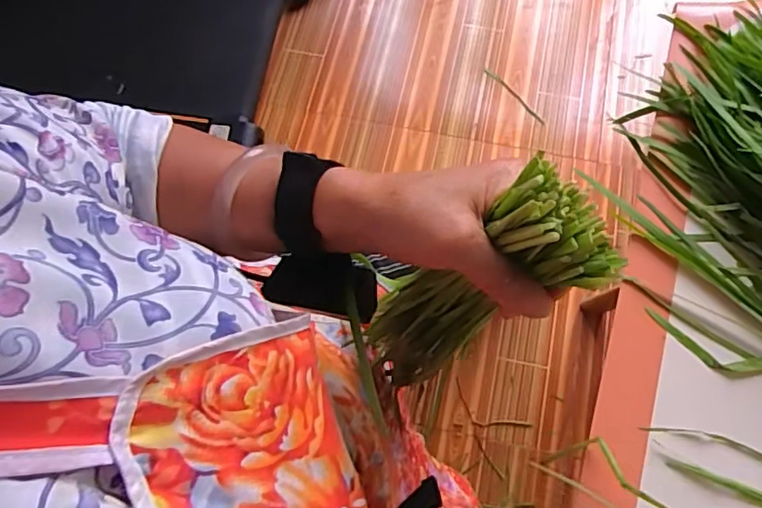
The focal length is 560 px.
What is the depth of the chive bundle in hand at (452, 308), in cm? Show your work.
Edge pixels: (394, 385), (592, 202)
Physical span ≈ 15.9 cm
Span in the image = sqrt((592 - 394)^2 + (385 - 202)^2) = 270 px
Depth = focal length * physical span / span in the image = 560 * 15.9 / 270 = 33.0 cm
